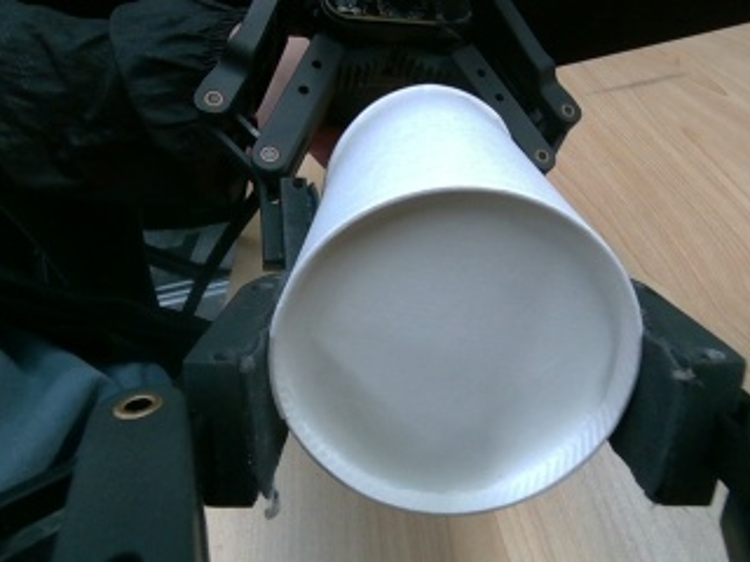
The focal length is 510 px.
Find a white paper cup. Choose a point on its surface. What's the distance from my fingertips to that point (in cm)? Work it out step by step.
Where the fingertips would meet: at (437, 310), depth ≈ 11.2 cm
White paper cup: at (455, 329), depth ≈ 7.6 cm
Forward = object depth − fingertip depth = 7.6 − 11.2 = -3.6 cm
Right of the fingertips ≈ 0.0 cm
Down from the fingertips ≈ 0.1 cm
Total distance = √(forward² + right² + down²) = √((-3.6)² + 0.0² + 0.1²) = 3.6 cm
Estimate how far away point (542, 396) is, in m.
0.079
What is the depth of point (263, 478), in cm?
7.5
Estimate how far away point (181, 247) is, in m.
1.412
